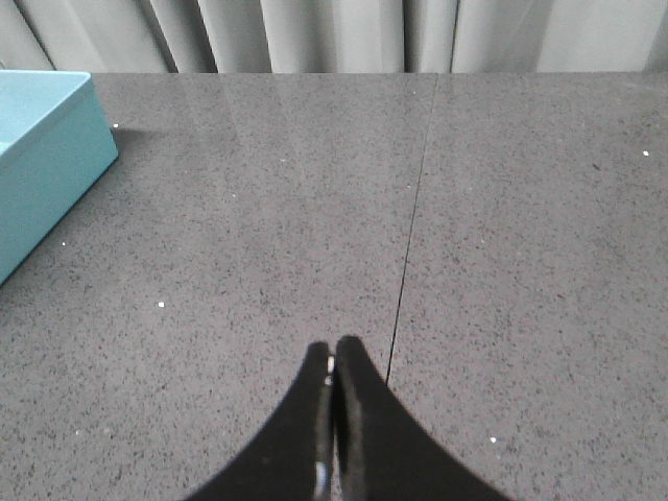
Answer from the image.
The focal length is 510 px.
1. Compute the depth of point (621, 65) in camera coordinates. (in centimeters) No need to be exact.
62 centimeters
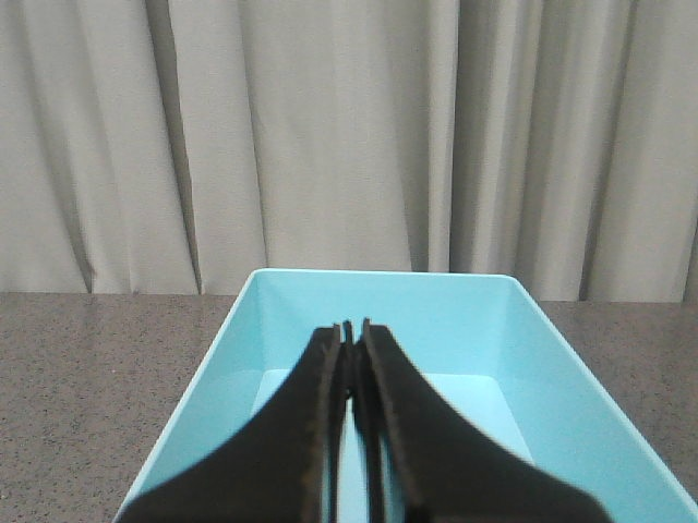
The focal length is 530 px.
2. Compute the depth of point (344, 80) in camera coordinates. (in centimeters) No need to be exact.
61 centimeters
